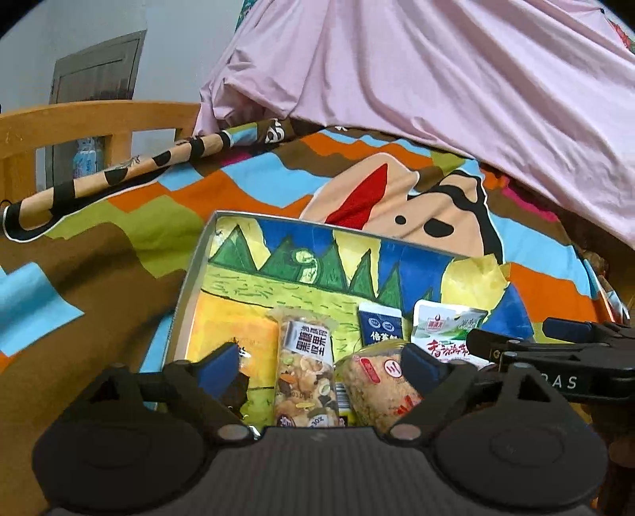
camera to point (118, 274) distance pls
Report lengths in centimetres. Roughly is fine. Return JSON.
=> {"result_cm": 18}
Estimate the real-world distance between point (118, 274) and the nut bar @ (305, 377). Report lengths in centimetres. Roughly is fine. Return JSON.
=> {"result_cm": 16}
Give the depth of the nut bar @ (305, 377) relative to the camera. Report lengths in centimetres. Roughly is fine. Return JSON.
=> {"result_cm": 17}
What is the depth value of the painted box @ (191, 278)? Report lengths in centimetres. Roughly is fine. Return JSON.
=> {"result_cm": 21}
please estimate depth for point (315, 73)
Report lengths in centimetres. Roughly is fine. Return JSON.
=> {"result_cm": 58}
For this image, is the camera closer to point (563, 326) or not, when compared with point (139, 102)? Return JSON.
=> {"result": true}
